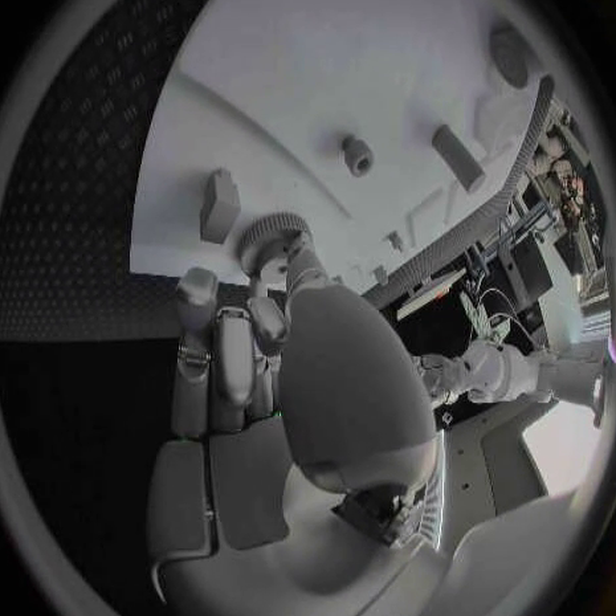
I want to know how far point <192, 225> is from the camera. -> around 9.1 cm
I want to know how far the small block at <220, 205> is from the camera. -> around 6.4 cm
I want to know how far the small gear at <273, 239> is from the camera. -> around 11.8 cm
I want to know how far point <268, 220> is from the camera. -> around 11.3 cm
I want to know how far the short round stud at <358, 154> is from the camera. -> around 6.7 cm
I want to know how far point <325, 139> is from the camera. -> around 7.0 cm
